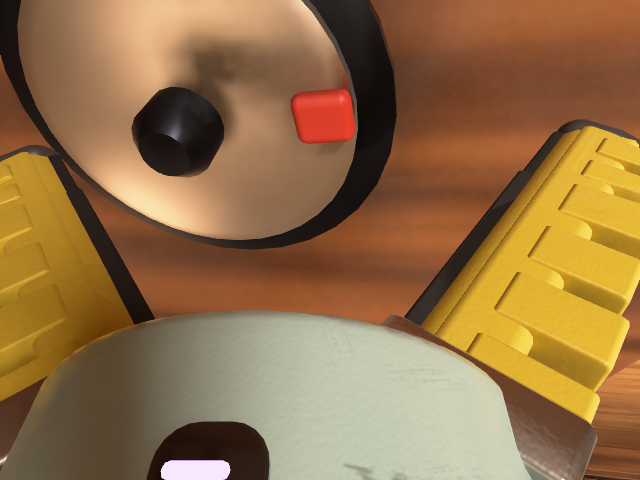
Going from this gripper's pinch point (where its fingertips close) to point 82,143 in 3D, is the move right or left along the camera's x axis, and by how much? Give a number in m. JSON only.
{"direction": "left", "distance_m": 0.081}

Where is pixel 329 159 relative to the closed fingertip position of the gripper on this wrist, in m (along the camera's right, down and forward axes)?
(0.007, -0.012, 0.034)

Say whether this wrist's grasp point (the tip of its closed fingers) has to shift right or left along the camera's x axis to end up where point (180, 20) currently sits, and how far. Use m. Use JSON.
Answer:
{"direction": "left", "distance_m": 0.034}

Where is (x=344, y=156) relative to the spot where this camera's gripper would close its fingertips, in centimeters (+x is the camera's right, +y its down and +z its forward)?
(1.2, -1.3, 3.4)

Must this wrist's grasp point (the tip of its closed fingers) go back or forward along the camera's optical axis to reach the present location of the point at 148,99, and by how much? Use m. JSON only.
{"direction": "forward", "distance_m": 0.030}

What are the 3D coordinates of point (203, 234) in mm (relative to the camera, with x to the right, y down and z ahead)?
(-49, -2, 192)

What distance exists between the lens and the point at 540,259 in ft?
0.23

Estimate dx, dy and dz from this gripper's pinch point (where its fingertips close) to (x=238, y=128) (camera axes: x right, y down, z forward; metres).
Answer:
(-0.022, -0.022, 0.032)

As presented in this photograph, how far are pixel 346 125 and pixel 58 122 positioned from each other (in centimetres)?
10.3

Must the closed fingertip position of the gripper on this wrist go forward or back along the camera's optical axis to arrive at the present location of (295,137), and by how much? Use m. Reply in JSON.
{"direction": "forward", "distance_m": 0.031}

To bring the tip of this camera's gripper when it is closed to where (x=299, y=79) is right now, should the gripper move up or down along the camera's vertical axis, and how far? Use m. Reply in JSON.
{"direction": "up", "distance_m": 0.032}

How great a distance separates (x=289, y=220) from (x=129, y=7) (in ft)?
0.28

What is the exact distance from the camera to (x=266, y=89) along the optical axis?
0.14m

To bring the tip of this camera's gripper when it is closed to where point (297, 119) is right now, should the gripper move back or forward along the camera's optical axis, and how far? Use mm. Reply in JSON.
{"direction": "forward", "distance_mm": 19}

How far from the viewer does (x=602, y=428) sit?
185.1 centimetres

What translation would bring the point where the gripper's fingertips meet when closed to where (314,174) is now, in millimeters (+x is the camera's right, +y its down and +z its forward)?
(2, -8, 40)

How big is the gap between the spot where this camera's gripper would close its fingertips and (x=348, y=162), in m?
0.04

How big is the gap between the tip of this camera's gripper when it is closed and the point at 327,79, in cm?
3.6

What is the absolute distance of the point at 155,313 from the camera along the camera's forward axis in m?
0.31

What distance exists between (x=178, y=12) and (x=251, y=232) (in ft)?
0.28
